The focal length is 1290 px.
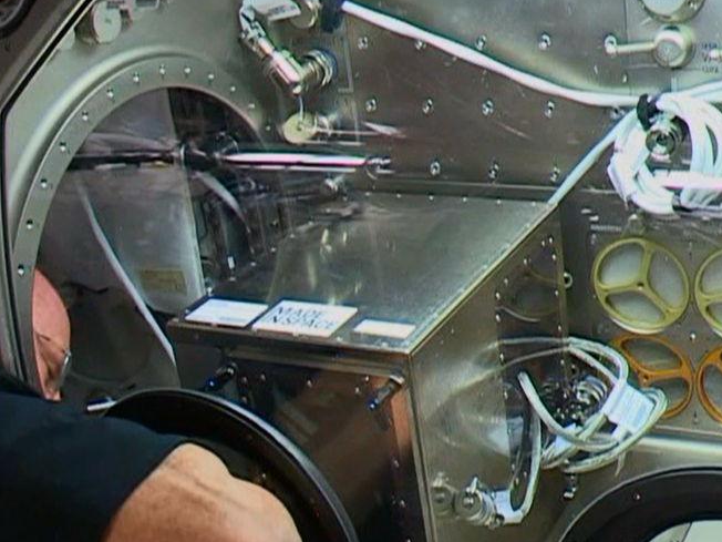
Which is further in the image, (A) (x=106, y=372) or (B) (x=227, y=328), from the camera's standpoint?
(A) (x=106, y=372)

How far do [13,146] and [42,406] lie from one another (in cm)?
55

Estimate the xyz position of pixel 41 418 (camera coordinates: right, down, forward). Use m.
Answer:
(-0.44, 0.20, 1.78)

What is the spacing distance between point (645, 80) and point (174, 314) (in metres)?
1.10

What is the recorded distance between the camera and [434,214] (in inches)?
103

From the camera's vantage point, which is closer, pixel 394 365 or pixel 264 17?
pixel 394 365

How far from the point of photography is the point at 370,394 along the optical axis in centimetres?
215

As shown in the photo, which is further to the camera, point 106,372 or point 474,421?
point 106,372

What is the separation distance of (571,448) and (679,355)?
0.29 meters

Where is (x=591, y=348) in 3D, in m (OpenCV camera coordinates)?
(0.47, 0.16, 2.62)

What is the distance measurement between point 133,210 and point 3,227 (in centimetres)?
67

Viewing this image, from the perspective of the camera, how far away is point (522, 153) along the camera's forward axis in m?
2.60

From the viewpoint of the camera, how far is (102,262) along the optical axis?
111 inches

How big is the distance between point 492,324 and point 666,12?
2.08 feet

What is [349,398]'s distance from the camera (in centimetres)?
218

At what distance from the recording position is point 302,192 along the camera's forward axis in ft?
9.06

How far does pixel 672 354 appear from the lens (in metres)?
2.60

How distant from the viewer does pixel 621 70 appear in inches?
96.1

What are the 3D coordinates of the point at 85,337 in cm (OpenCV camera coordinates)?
(-60, 15, 282)

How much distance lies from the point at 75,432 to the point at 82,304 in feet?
3.57

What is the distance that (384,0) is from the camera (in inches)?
103
